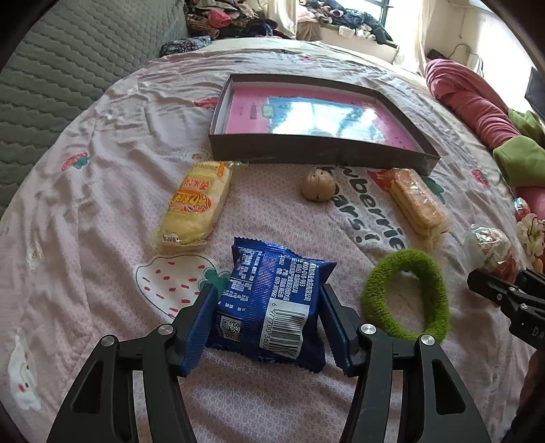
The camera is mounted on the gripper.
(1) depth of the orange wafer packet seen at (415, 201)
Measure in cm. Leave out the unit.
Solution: 16.3
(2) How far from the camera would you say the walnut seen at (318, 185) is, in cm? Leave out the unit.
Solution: 18.3
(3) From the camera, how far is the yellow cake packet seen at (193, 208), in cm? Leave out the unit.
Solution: 14.5
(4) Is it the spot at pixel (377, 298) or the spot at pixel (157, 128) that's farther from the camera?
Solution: spot at pixel (157, 128)
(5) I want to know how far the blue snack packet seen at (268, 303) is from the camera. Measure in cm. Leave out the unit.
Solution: 10.6
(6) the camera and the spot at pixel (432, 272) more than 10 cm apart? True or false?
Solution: True.
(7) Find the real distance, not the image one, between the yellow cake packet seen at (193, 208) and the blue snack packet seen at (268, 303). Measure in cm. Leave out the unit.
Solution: 8.6
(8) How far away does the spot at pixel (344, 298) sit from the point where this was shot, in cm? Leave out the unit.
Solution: 13.6
